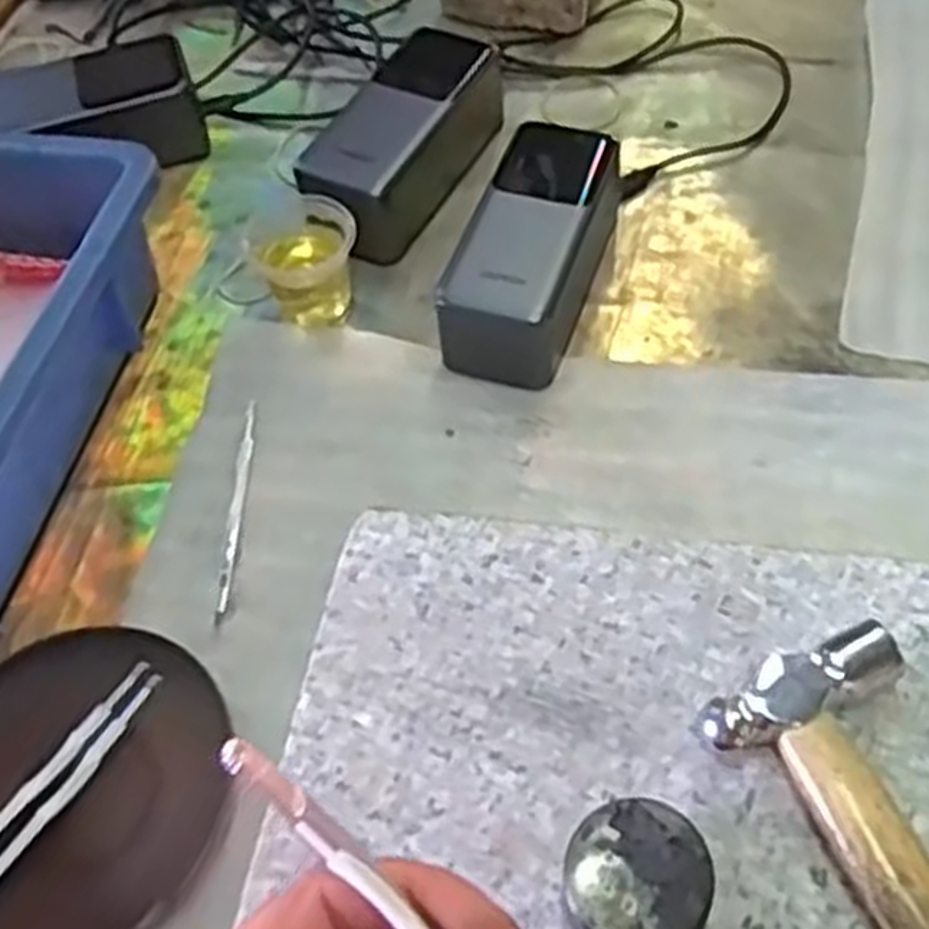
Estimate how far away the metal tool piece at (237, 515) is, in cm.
47.0
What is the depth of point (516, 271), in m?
0.509
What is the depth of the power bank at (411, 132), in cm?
58.9
